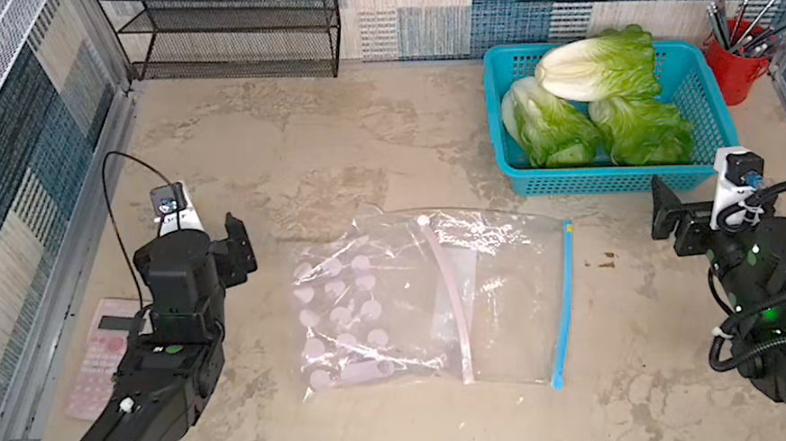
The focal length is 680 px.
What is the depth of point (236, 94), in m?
1.20
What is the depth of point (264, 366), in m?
0.89
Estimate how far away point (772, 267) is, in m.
0.67
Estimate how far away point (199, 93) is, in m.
1.22
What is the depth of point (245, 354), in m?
0.90
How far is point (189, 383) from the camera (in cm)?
60.6
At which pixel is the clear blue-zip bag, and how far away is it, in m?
(507, 281), 0.955 m
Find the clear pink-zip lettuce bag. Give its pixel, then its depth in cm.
(390, 296), 93.0 cm
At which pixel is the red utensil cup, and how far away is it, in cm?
(734, 64), 110.0 cm
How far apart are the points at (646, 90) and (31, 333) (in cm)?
96.0
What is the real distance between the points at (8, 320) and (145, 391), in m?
0.48
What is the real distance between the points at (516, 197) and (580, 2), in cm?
37.4
